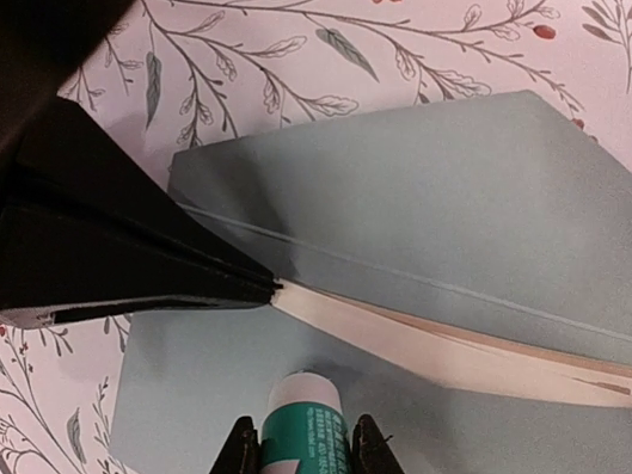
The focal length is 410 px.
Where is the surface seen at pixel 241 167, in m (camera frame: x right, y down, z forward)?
(-0.024, -0.023, 0.132)

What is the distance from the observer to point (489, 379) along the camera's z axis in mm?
109

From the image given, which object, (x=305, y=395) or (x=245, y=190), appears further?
(x=245, y=190)

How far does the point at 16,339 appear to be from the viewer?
0.530 ft

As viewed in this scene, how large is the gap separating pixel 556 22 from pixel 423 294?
10.3 cm

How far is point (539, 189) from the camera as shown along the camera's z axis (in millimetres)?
109

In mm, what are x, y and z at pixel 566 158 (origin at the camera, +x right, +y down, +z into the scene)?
(77, -23, 107)

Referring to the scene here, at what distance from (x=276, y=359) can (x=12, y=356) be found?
14.8cm

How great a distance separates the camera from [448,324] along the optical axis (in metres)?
0.114

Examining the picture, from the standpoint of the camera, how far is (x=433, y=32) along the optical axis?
0.394ft

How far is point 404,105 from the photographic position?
0.122 meters

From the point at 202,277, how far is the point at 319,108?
6.7cm

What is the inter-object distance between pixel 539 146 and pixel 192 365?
0.441ft

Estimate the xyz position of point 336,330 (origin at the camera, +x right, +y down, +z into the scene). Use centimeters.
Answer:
(0.6, 2.8, 12.2)

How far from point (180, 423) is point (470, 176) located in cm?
12.9

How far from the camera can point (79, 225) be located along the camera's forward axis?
7.4 cm

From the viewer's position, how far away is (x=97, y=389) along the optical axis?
0.478ft

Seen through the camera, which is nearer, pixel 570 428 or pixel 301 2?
pixel 570 428

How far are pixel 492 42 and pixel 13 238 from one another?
0.467 ft

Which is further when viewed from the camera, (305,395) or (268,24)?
(268,24)

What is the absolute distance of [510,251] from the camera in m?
0.111
